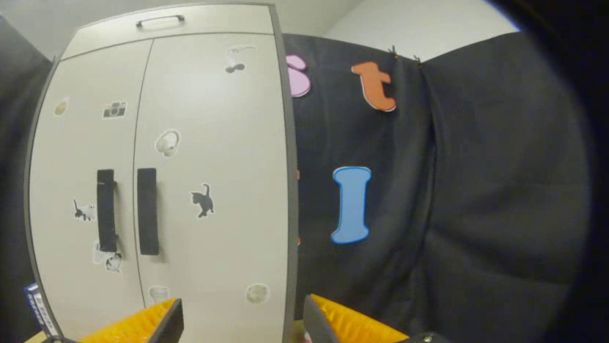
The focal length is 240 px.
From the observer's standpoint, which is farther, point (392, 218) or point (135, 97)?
point (392, 218)

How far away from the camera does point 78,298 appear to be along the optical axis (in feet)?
0.741

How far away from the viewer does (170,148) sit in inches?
13.45

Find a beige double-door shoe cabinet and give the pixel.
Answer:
[211, 174]

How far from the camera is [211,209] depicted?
349mm

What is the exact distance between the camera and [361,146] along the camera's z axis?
2.999 feet

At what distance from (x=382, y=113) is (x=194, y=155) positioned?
844 mm

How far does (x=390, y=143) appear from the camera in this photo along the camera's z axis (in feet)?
3.149

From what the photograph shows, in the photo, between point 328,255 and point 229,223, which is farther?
point 328,255

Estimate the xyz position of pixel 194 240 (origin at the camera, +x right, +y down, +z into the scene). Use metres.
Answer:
(-0.174, 0.126, 0.333)

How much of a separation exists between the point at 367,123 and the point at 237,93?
2.179 feet

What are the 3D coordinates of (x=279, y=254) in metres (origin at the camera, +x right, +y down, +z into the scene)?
(-0.038, 0.159, 0.374)

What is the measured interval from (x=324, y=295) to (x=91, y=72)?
3.652 feet

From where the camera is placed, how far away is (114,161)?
11.95 inches

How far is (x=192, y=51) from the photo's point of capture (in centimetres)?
38.5

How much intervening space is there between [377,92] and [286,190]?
0.812m

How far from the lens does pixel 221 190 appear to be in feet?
1.177
